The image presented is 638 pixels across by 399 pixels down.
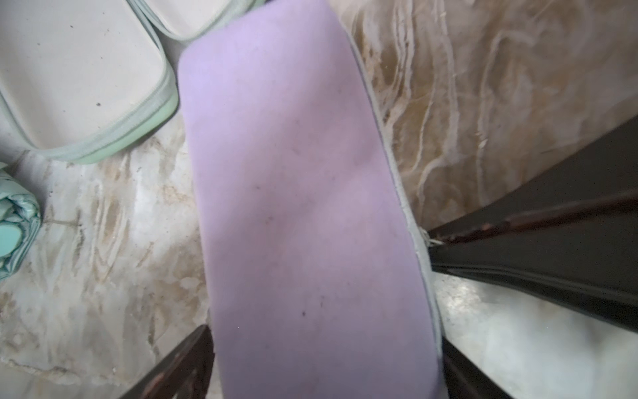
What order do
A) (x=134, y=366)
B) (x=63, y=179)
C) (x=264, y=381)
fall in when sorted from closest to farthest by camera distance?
(x=264, y=381)
(x=134, y=366)
(x=63, y=179)

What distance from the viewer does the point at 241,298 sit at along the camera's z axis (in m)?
0.077

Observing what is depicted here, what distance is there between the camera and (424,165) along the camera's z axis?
4.35 inches

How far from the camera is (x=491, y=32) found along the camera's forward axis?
10.9cm

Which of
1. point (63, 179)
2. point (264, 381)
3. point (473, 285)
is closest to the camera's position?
point (264, 381)

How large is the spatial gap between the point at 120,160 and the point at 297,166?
0.139 m

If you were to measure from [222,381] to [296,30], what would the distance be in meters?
0.126

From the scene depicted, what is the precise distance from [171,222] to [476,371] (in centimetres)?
15.7

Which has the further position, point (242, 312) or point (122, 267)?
point (122, 267)

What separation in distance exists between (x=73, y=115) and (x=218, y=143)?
122mm

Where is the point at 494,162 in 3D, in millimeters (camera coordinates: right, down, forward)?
(84, -20, 105)

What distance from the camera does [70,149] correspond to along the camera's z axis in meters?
0.113

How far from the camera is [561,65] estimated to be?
10.2cm

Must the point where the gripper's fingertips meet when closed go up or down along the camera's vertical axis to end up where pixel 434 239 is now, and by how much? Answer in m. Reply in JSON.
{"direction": "up", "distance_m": 0.038}

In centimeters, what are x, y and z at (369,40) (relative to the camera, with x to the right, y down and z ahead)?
(2.9, -8.4, 12.1)

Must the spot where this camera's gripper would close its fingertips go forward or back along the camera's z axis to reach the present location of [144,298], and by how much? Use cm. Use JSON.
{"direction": "forward", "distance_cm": 4.2}

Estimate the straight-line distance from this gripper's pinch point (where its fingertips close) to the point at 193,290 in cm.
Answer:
7.9

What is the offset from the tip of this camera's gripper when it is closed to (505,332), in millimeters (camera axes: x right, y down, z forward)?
(84, 0, 3)

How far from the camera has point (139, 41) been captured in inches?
5.89

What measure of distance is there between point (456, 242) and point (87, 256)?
21.4 cm

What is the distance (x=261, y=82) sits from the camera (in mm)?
92

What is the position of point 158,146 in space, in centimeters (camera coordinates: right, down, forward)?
(-10.0, -3.6, 14.3)

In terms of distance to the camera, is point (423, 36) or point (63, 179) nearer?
point (423, 36)

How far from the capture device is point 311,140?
0.086 metres

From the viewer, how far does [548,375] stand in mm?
94

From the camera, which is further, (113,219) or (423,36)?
(113,219)

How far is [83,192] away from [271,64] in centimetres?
15.9
